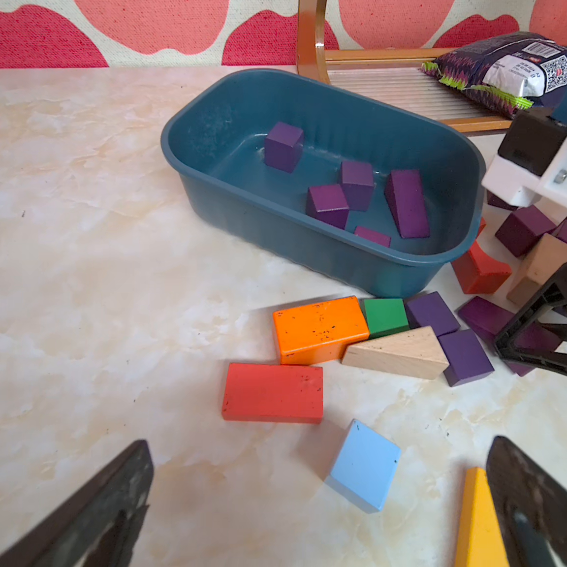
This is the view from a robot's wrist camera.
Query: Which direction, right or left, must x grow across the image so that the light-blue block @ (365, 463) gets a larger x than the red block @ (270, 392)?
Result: right
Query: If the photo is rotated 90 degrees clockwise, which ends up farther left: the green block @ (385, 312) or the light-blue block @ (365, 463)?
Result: the light-blue block
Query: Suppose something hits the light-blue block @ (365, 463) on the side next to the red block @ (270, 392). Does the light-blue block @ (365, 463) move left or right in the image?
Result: right
